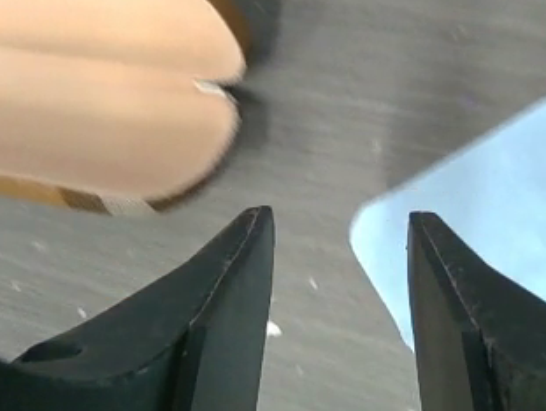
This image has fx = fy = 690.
Q: What's the depth of point (x=130, y=199) in this frame?
[a] 4.7 centimeters [b] 21.6 centimeters [c] 13.0 centimeters [d] 7.8 centimeters
A: [b]
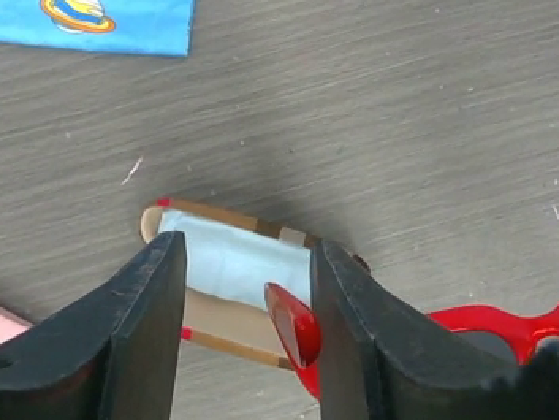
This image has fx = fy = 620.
Q: What's the depth of point (x=491, y=294) in this frame?
[a] 45.5 centimeters [b] 9.1 centimeters [c] 15.6 centimeters [d] 26.6 centimeters
A: [a]
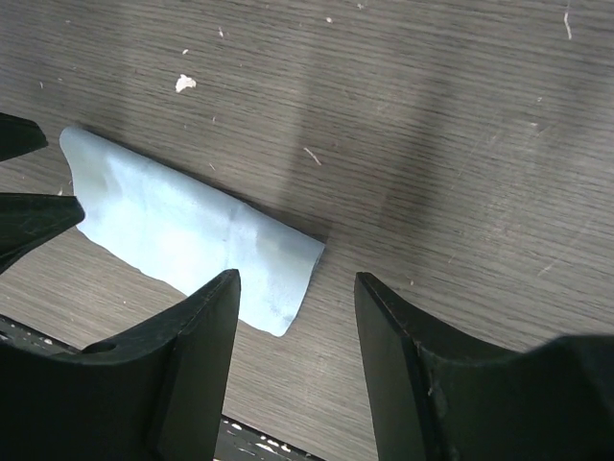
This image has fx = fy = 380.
Q: What's the depth of point (x=200, y=88) in this frame?
[a] 16.3 centimeters [b] 23.1 centimeters
A: [a]
